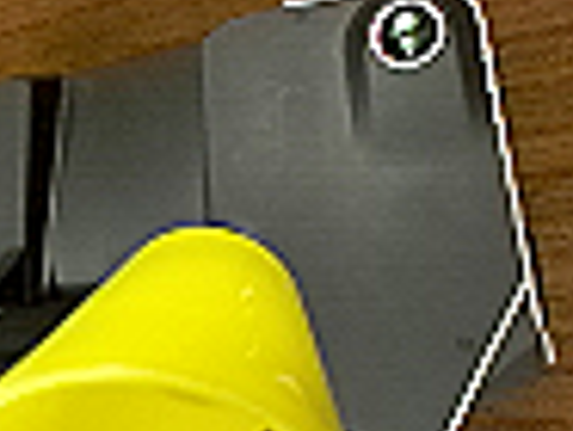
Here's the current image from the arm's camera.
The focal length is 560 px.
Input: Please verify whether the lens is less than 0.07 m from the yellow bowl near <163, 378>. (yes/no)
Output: No
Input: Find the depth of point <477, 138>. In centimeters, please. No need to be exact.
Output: Roughly 42 cm
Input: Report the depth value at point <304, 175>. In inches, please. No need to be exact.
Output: Roughly 18 in
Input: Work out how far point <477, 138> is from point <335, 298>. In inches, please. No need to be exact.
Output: Roughly 6 in
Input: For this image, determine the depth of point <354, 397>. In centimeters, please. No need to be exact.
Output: Roughly 41 cm
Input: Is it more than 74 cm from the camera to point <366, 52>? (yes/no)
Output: No
